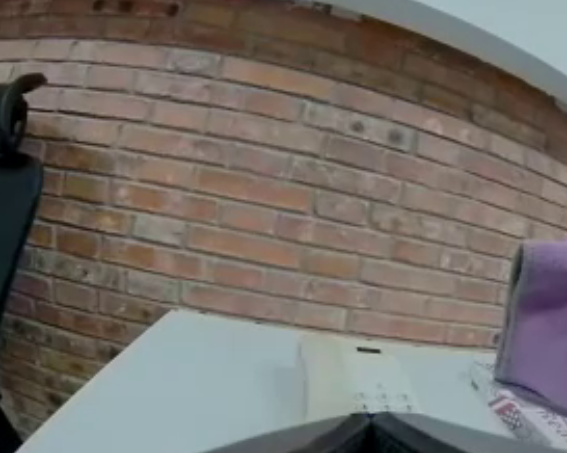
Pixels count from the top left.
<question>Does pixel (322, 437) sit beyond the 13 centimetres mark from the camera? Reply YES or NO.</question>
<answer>NO.</answer>
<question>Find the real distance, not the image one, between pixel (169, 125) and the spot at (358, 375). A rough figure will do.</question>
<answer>59 centimetres.</answer>
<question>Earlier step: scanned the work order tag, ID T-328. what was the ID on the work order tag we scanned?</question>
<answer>T-328</answer>
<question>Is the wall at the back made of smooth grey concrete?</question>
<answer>No, it's reddish brick.</answer>
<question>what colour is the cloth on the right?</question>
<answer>Purple, with a greyish edge.</answer>
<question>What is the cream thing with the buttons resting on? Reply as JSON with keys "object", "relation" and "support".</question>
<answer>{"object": "cream device with buttons", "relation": "on", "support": "white tabletop"}</answer>
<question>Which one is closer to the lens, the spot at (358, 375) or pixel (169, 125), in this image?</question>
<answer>The spot at (358, 375).</answer>
